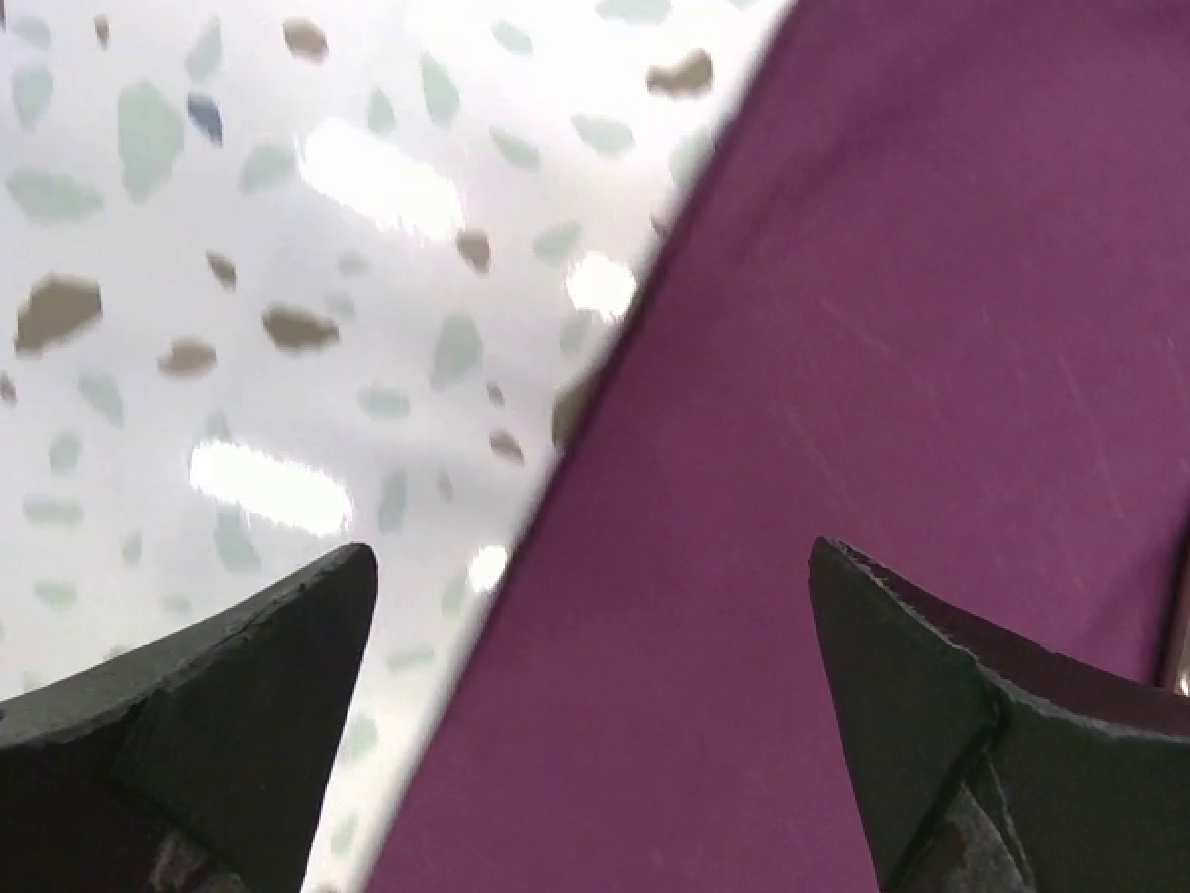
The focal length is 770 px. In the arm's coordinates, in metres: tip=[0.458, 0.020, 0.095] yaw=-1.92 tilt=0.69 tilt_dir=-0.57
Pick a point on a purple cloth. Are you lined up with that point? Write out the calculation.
Purple cloth: pixel (947, 337)
Going straight down, the gripper lands at: (557, 462)
Error right in the picture ≈ 0.121 m
Error up in the picture ≈ 0.036 m
Picture right, in the arm's axes = (cos(yaw), sin(yaw)) = (cos(-1.92), sin(-1.92)) = (-0.342, -0.940)
Picture up, in the arm's axes = (-sin(yaw), cos(yaw)) = (0.940, -0.342)
Move = error right * picture right + error up * picture up = 0.121 * (-0.342, -0.940) + 0.036 * (0.940, -0.342) = (-0.008, -0.126) m
Goal = tip + move = (0.458, 0.020) + (-0.008, -0.126) = (0.450, -0.106) m
Distance to move = sqrt((-0.008)^2 + (-0.126)^2) = 0.126 m
Lined up (within 0.02 m)? 0.126 >= 0.02, so no
